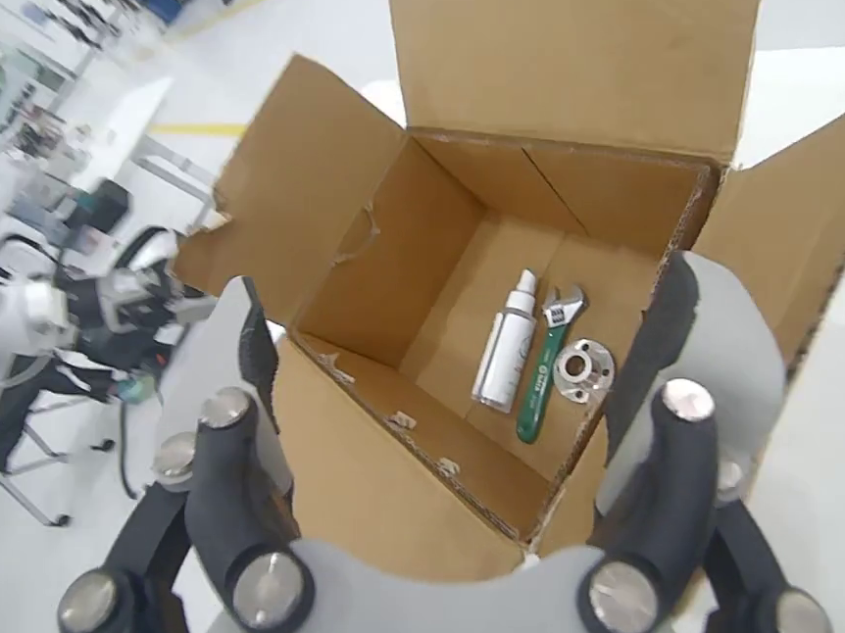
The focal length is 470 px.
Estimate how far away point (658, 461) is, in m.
0.072
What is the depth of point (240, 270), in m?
0.413
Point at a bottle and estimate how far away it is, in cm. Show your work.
Location: (507, 350)
Edges: (489, 406), (531, 271)
Size in the image = sqrt((531 - 489)^2 + (406 - 271)^2) = 141 px
Physical size: about 13.6 cm
Depth = focal length * physical size / size in the image = 470 * 13.6 / 141 = 45.3 cm
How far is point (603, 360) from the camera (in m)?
0.411
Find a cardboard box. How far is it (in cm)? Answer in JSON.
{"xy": [572, 84], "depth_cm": 30.0}
